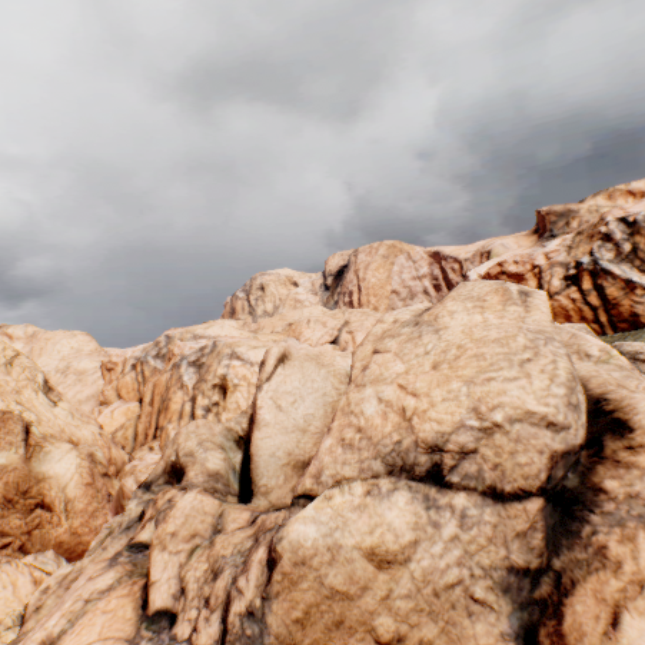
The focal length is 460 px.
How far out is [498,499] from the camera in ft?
12.6

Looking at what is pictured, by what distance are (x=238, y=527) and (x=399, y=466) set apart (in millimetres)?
2786

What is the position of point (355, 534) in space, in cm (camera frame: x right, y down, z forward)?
(29, 183, 417)

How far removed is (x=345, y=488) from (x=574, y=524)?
189 cm

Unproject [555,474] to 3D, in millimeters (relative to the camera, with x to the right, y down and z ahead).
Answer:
(1855, 1192, 3735)

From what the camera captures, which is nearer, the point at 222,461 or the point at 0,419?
the point at 222,461

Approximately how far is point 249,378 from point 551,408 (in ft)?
156

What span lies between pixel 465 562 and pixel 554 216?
3276 inches

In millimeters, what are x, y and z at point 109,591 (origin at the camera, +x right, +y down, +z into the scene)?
(-2618, 3281, 5975)

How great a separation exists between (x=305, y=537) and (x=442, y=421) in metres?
1.63

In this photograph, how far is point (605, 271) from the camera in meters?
51.0

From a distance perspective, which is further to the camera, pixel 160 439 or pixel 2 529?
pixel 160 439

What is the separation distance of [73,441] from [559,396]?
1635 inches

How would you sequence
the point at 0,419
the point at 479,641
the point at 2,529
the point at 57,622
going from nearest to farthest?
the point at 479,641 → the point at 57,622 → the point at 2,529 → the point at 0,419

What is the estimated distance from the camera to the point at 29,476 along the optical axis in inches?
1168

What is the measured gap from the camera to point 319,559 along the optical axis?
4.25 metres

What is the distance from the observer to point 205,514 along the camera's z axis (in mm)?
6139

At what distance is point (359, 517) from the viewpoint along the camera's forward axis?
13.7 feet

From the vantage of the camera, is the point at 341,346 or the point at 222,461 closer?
the point at 222,461

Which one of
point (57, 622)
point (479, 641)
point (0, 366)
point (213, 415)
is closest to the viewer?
point (479, 641)

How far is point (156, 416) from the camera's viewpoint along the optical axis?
180 feet

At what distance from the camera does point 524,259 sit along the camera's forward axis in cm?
6108

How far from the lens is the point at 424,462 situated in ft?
13.8
